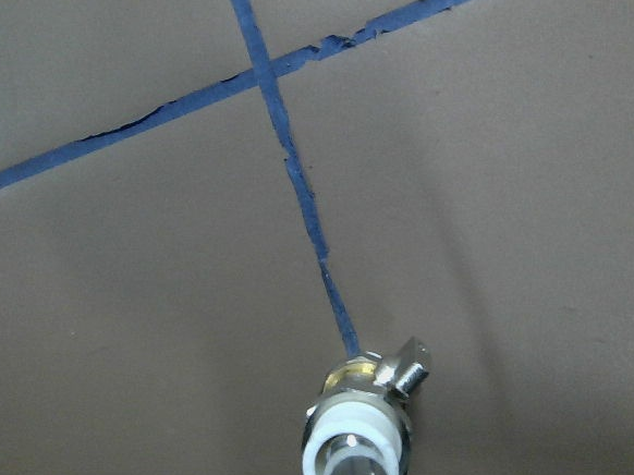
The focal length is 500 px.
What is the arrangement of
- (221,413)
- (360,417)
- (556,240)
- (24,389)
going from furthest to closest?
(24,389), (221,413), (556,240), (360,417)

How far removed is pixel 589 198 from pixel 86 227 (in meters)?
0.27

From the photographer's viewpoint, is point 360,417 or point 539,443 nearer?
point 360,417

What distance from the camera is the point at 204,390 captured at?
281mm

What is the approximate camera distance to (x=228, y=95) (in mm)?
275

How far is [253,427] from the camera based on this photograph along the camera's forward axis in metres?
0.28

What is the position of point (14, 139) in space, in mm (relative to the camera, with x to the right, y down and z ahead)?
(-179, -58, 298)

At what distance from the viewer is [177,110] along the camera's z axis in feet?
0.92

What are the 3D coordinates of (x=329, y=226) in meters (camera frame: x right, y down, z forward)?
(0.007, -0.006, 0.267)

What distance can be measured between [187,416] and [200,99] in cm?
17.7

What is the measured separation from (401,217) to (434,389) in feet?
0.30

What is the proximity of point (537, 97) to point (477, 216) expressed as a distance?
0.07 meters

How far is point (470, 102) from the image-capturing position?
0.25 meters

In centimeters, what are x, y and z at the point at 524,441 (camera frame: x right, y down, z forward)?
(10.4, 10.3, 25.2)

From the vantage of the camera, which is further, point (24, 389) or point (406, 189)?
point (24, 389)

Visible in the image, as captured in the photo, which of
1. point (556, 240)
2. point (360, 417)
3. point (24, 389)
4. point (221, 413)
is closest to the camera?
point (360, 417)

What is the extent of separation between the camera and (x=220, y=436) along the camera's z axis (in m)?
0.28

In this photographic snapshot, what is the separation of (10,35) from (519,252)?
1.027ft

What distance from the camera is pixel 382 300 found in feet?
0.86

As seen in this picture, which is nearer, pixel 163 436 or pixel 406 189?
pixel 406 189

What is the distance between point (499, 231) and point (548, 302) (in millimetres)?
42

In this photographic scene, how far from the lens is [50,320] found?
0.971 feet

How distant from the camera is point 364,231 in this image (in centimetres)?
26.4
